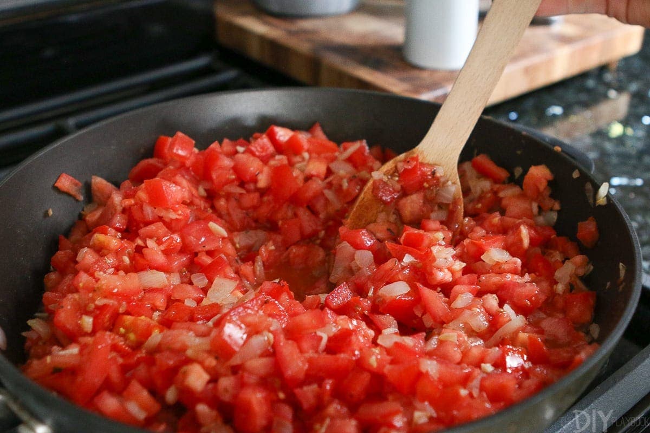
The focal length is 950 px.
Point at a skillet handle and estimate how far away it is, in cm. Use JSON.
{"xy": [561, 144], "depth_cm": 49.7}
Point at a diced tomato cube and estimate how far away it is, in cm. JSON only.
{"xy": [283, 183], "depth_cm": 49.5}
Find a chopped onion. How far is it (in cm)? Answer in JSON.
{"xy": [251, 349], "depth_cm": 38.3}
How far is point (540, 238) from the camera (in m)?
0.462
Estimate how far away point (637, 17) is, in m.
0.487
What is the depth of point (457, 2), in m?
0.572
